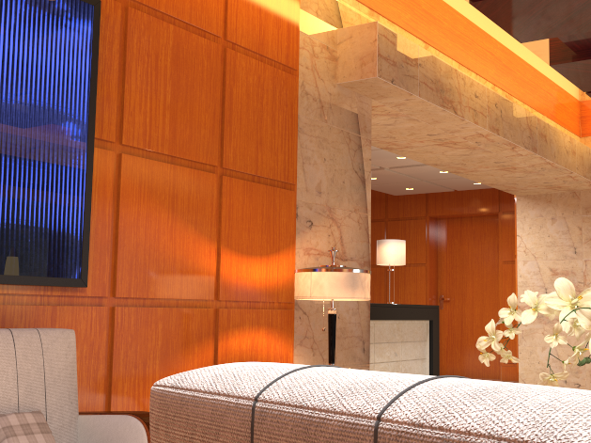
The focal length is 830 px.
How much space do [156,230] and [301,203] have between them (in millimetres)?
1445

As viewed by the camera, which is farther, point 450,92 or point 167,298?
point 450,92

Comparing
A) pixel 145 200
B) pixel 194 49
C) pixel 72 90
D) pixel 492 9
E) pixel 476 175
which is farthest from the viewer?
pixel 476 175

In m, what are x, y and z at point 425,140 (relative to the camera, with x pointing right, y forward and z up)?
(1.29, 8.18, 0.80)

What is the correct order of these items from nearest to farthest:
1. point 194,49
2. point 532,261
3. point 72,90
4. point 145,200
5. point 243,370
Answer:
1. point 243,370
2. point 72,90
3. point 145,200
4. point 194,49
5. point 532,261

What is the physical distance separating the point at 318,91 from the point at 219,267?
172 cm

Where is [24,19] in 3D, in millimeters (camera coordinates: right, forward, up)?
(-1245, 3933, 933)

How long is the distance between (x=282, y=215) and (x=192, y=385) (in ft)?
15.8

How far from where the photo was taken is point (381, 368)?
31.8 feet

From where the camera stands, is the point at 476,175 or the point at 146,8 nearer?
the point at 146,8

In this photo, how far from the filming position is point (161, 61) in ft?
15.4

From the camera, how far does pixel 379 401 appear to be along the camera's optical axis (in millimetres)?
548

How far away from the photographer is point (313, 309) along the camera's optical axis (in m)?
5.86

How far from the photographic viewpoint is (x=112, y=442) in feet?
11.8

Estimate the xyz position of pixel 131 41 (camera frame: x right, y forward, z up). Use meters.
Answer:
(-0.88, 4.53, 0.96)

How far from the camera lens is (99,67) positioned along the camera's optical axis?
4.34 metres

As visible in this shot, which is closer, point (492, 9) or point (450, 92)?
point (492, 9)

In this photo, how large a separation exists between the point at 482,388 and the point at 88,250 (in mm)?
3811

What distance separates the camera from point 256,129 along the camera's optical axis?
5372mm

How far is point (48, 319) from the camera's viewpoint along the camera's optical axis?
13.2 feet

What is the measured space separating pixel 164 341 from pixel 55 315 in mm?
740

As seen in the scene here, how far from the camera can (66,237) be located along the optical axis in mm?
4059

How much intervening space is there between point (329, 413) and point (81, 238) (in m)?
3.71
